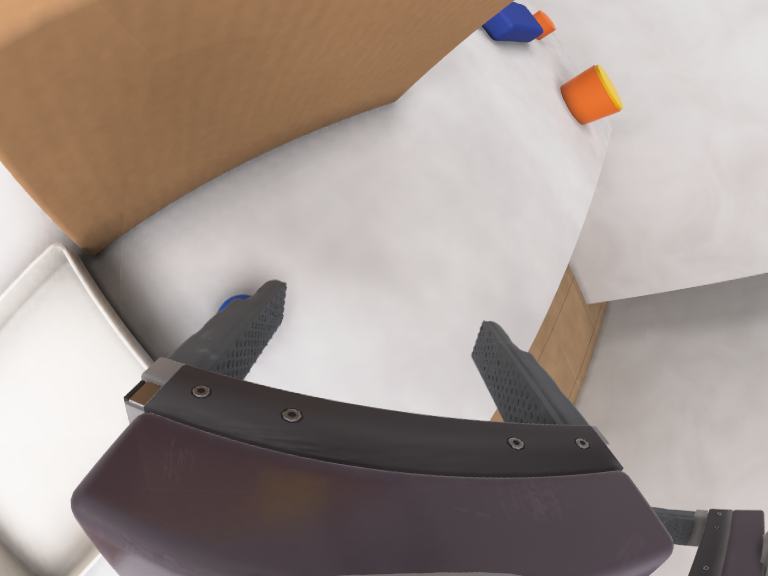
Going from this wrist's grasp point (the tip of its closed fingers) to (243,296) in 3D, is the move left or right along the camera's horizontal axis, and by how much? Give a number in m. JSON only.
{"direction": "left", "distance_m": 0.087}

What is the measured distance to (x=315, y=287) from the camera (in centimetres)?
24.8

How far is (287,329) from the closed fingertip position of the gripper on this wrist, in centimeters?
8.3

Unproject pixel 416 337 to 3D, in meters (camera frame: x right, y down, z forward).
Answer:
(0.028, 0.043, 0.291)

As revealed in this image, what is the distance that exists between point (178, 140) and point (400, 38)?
0.148m

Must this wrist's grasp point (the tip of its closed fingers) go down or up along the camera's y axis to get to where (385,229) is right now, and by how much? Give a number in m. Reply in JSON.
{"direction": "up", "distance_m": 0.070}

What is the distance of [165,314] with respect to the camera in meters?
0.187

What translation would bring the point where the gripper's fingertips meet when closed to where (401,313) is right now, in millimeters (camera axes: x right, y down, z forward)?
(16, 3, 101)

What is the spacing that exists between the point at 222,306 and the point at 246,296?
1.7 centimetres

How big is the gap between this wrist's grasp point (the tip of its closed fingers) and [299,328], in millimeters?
80

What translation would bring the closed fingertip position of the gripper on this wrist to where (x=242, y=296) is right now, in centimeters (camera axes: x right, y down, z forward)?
(-8.7, -1.3, 1.1)

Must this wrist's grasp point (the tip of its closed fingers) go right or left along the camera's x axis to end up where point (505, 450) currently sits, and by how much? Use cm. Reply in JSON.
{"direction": "right", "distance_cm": 2.8}

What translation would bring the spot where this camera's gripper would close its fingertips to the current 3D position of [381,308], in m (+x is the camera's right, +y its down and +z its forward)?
(-0.001, -0.002, 0.091)

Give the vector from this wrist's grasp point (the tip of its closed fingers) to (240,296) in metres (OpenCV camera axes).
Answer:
(-0.088, -0.013, 0.011)

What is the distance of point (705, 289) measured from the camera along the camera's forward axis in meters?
1.576

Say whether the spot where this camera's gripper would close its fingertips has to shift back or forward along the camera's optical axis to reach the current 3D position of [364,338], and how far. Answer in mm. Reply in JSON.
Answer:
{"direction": "forward", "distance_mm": 79}

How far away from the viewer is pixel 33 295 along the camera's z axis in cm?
13.1

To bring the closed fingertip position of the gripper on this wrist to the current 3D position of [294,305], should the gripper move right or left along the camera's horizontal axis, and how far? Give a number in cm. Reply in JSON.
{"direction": "left", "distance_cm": 6.4}

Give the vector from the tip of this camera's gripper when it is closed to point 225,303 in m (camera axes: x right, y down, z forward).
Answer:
(-0.096, -0.009, 0.005)
